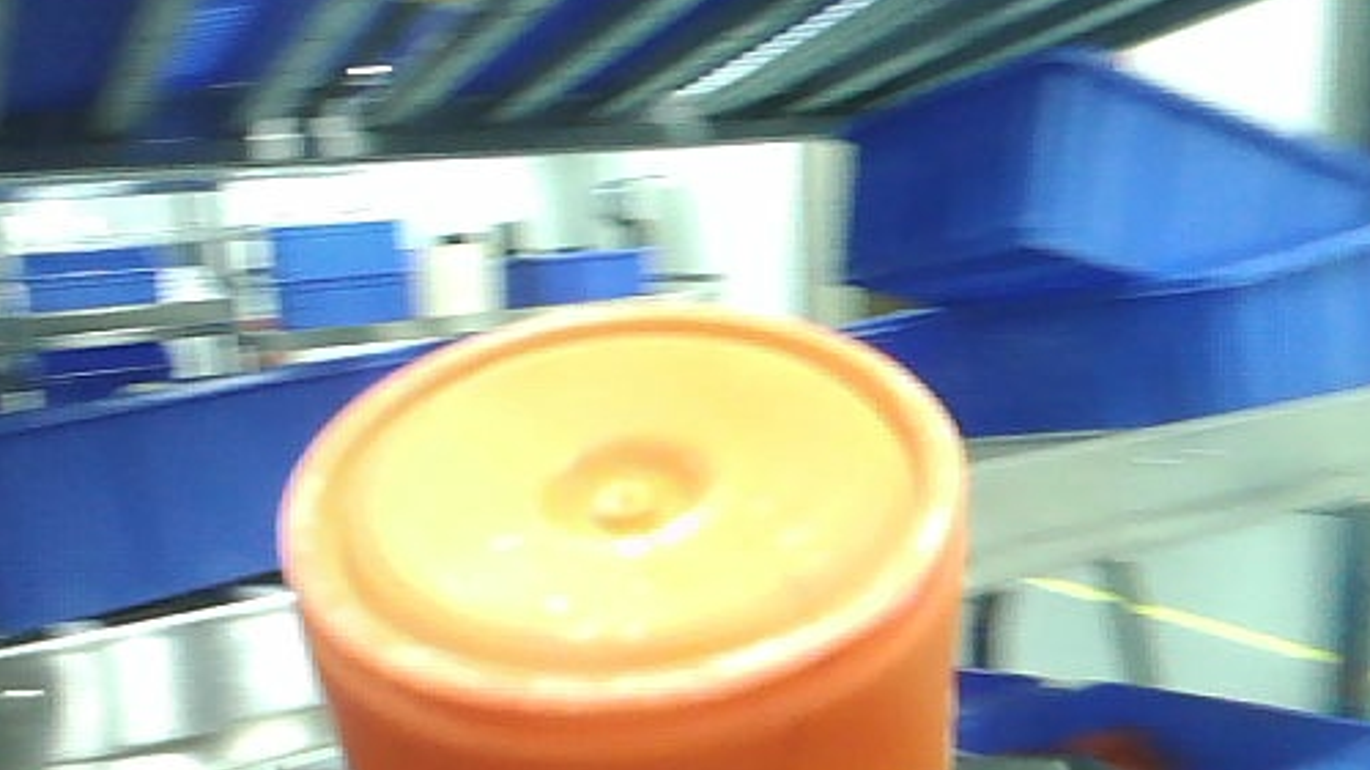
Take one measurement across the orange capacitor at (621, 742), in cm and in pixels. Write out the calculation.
True span ~ 3.8 cm
Opposite edges: (341, 742), (949, 742)
Span in pixels = 949 - 341 = 608 px
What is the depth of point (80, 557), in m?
1.019
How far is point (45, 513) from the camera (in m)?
1.010
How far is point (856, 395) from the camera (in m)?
0.093
